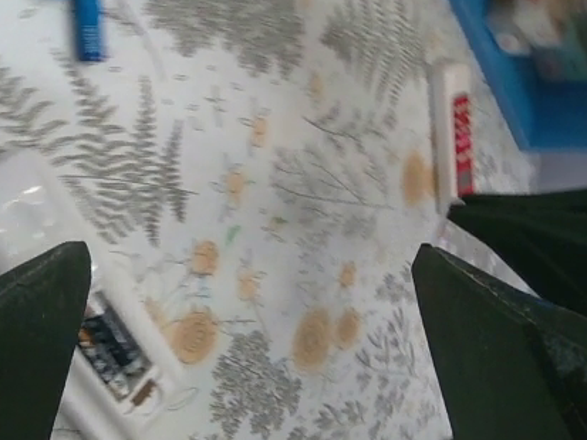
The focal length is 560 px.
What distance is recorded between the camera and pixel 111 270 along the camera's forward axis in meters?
0.224

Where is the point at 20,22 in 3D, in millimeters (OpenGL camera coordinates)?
(-101, 74, -197)

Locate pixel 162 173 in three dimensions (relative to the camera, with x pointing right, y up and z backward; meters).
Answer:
(-0.061, 0.022, -0.256)

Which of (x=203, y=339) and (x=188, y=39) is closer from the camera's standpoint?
(x=188, y=39)

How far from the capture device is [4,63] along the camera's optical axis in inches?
7.63

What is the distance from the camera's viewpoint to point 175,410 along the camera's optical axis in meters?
0.276

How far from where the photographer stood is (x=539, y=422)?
0.089 m

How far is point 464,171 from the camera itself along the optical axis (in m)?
0.504

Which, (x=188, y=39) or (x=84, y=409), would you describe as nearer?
(x=84, y=409)

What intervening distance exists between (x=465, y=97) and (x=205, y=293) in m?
0.322

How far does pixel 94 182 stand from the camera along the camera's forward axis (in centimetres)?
22.8

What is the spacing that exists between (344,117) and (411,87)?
0.337 feet

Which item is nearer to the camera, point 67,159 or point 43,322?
point 43,322

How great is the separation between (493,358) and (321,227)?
26.1cm

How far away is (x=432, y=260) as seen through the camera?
139 millimetres

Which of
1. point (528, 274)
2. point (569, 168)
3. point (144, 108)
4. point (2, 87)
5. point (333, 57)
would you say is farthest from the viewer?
point (569, 168)

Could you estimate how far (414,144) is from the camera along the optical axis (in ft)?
1.514

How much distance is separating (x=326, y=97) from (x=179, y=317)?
0.557ft

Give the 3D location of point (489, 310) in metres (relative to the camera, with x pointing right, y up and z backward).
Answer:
(0.036, -0.017, -0.106)

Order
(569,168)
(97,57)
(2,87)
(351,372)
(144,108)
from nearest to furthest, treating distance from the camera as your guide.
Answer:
1. (2,87)
2. (97,57)
3. (144,108)
4. (351,372)
5. (569,168)

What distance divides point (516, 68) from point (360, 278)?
1.160ft

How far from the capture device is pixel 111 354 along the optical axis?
0.724ft

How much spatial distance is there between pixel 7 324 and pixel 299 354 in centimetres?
26.9
